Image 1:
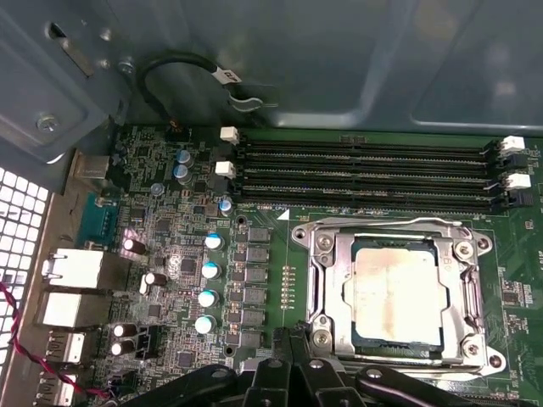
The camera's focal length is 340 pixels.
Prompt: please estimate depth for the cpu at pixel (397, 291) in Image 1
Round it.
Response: 6 inches

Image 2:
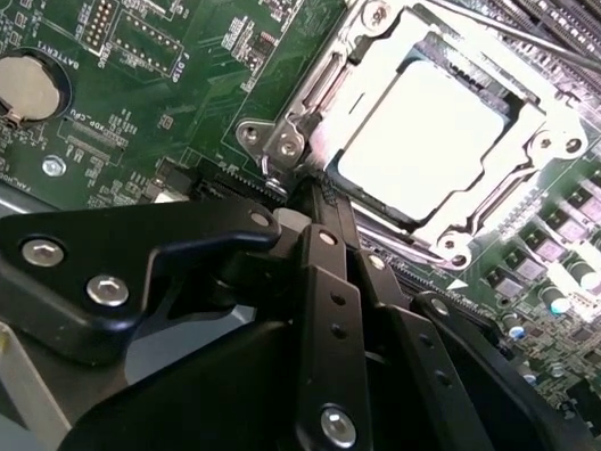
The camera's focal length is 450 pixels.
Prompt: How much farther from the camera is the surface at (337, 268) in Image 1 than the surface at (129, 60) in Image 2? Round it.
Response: 1 inch

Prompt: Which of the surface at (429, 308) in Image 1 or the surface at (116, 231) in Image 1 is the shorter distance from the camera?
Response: the surface at (429, 308) in Image 1

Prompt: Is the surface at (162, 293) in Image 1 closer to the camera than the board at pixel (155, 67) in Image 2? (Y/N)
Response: N

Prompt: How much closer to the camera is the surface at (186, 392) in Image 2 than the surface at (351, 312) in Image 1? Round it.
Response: 4 inches

